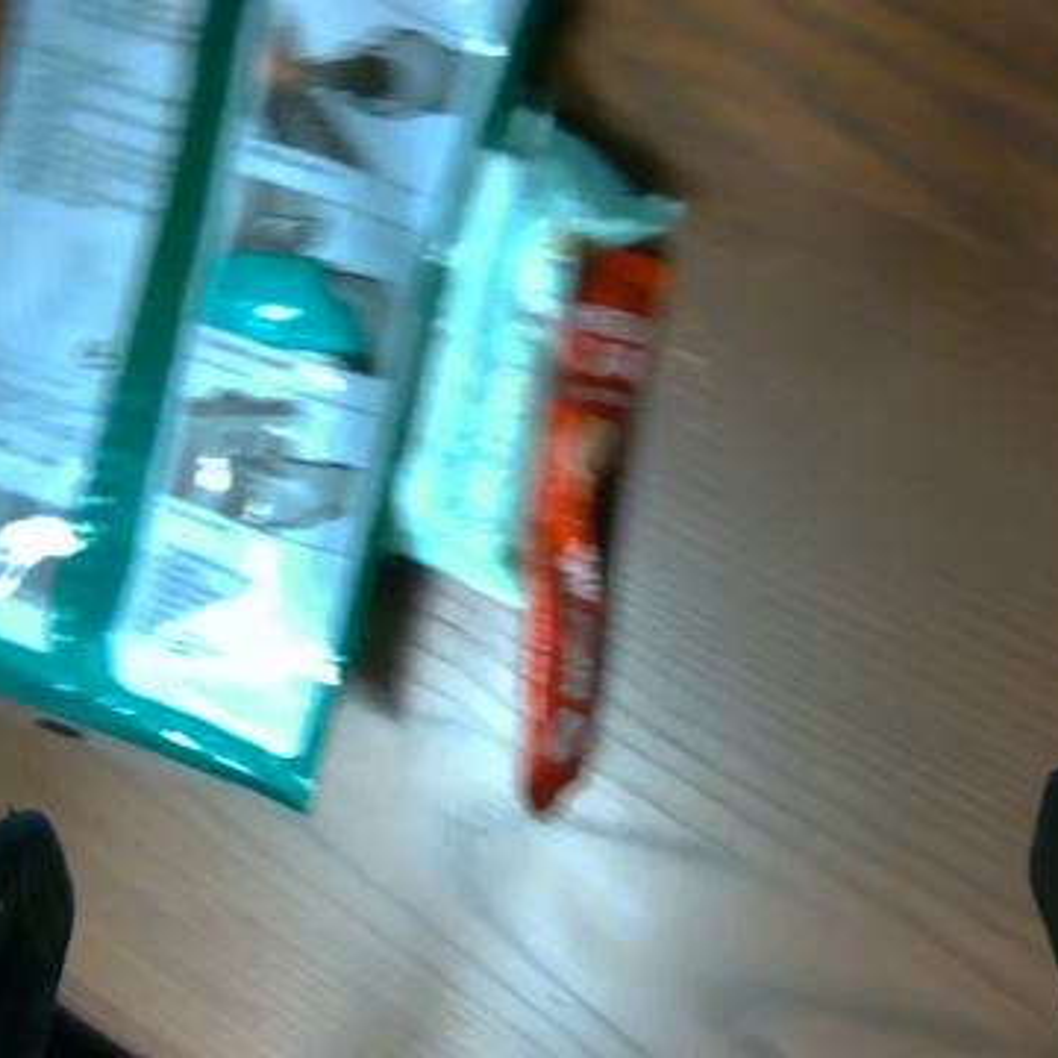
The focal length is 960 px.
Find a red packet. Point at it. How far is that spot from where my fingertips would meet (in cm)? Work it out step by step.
Where the fingertips would meet: at (524, 875), depth ≈ 9.5 cm
Red packet: at (624, 274), depth ≈ 24.3 cm
Ahead = object depth - fingertip depth = 24.3 - 9.5 = 14.8 cm
Right of the fingertips ≈ 2.5 cm
Down from the fingertips ≈ -9.9 cm
Total distance = √(ahead² + right² + down²) = √(14.8² + 2.5² + (-9.9)²) = 18.0 cm
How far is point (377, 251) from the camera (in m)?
0.236
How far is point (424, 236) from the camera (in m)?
0.237
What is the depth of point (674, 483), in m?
0.265
